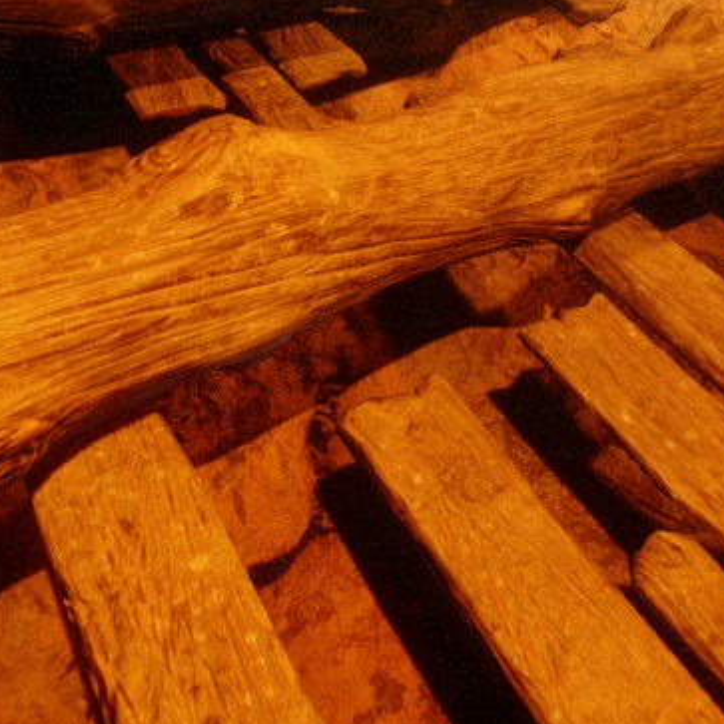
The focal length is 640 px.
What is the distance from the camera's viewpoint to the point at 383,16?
8.62 feet

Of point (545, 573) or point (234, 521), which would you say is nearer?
point (545, 573)

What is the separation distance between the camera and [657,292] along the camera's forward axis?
1581mm

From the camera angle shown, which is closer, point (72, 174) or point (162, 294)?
point (162, 294)

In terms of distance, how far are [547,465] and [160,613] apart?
124cm

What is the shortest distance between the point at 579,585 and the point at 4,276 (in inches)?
39.8

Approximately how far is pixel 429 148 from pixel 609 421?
0.64 m

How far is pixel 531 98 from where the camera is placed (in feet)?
4.32

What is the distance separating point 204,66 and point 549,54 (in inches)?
52.8

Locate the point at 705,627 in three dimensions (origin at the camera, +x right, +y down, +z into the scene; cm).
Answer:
(53, 40, 117)

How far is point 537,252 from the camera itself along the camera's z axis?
216cm

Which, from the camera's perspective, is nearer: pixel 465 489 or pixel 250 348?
pixel 250 348

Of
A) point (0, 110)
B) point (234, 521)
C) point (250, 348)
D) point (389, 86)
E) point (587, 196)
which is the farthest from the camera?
point (389, 86)

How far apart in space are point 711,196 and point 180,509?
2154mm

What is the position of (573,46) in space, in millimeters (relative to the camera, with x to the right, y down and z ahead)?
(814, -1234, 2470)

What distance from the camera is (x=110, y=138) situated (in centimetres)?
198

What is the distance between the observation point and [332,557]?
67.4 inches

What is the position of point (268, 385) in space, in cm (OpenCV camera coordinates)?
(-28, 6, 186)

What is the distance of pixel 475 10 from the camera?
104 inches

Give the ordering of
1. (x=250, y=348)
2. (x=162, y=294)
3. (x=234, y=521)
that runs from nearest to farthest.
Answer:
1. (x=162, y=294)
2. (x=250, y=348)
3. (x=234, y=521)

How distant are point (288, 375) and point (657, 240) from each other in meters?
1.04

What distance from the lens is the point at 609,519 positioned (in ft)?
6.00

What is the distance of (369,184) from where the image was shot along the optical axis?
1.09 meters
